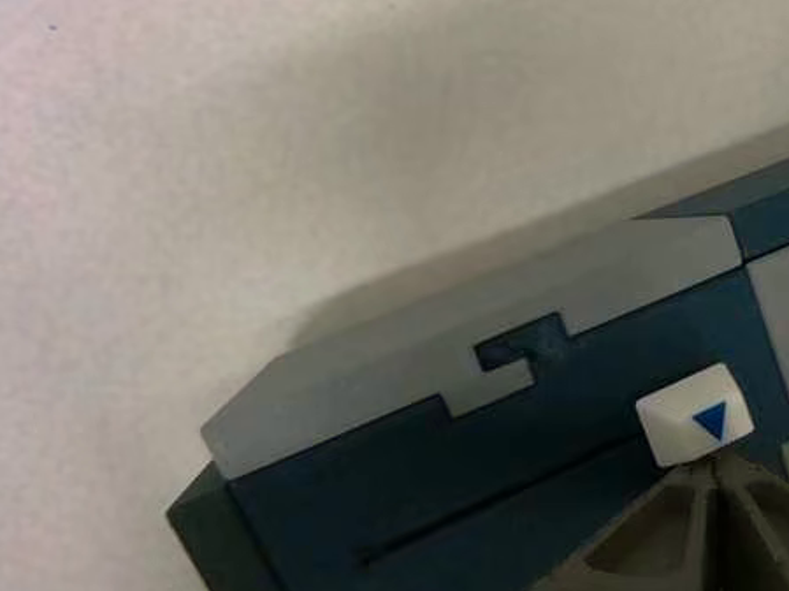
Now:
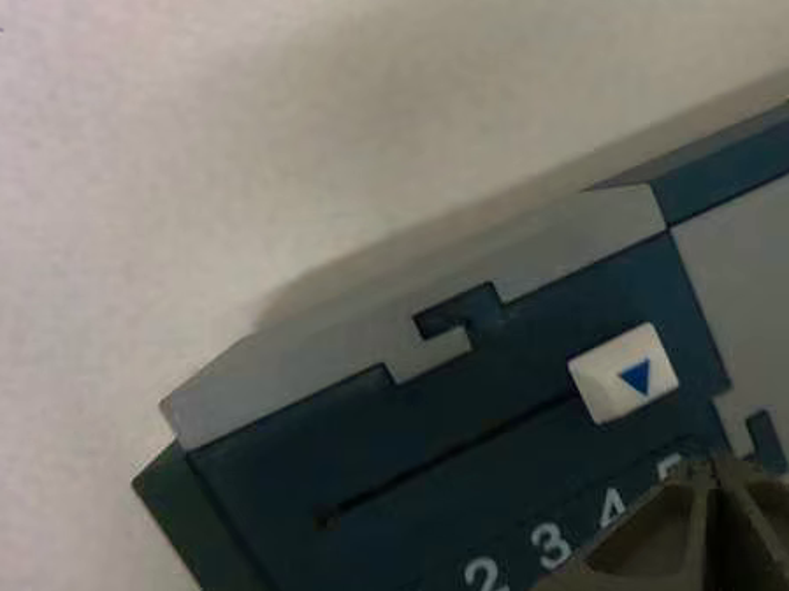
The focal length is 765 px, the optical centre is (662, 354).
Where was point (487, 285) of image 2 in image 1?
[553, 316]
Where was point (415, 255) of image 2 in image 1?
[460, 277]
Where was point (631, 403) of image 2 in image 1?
[703, 447]
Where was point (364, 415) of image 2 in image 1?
[416, 450]
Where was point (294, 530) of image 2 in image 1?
[334, 570]
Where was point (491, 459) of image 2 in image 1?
[546, 502]
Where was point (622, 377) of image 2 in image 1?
[696, 419]
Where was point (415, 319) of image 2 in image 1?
[476, 349]
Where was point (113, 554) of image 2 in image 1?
[127, 576]
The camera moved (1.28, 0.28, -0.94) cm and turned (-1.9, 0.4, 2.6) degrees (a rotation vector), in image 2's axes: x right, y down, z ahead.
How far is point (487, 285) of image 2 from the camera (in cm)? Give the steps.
Match in image 1: (553, 316)
Lens distortion: small
With the camera's turn undone = (553, 316) rotated by (1.9, -0.4, -2.6) degrees = (545, 296)
Disparity in x = 545 - 487 = 58 px
Pixels from centre = 545 - 662 = -117 px
Depth = (focal length * move right - pixels from centre * move ahead) / disparity = (765 * 1.28 - (-117) * (-0.94)) / 58 = (979.2 - 109.98) / 58 = 869.22 / 58 = 15.0 cm
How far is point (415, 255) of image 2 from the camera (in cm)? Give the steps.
Match in image 1: (460, 277)
Lens distortion: small
With the camera's turn undone = (460, 277) rotated by (1.9, -0.4, -2.6) degrees = (450, 261)
Disparity in x = 450 - 415 = 35 px
Pixels from centre = 450 - 662 = -212 px
Depth = (focal length * move right - pixels from centre * move ahead) / disparity = (765 * 1.28 - (-212) * (-0.94)) / 35 = (979.2 - 199.28) / 35 = 779.92 / 35 = 22.3 cm
